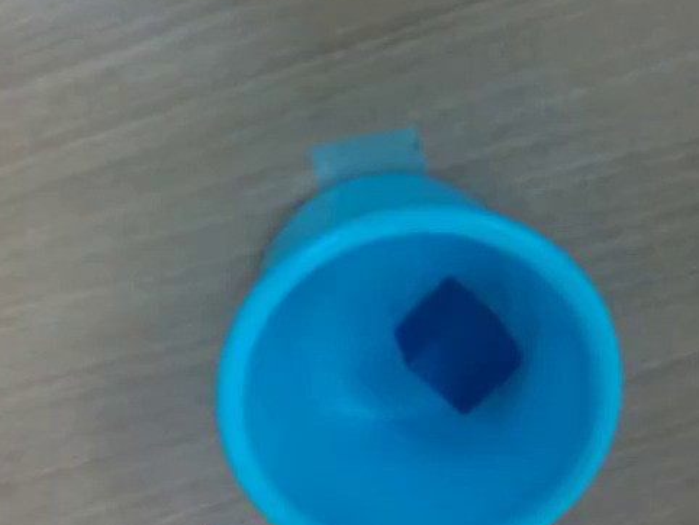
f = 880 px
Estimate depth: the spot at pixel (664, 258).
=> 29.2 cm
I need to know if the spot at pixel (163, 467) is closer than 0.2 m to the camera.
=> no
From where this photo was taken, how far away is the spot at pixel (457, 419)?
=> 27.9 cm
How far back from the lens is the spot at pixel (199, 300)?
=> 28.5 cm
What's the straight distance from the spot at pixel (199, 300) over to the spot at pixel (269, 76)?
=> 7.6 cm
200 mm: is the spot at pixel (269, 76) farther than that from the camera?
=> yes
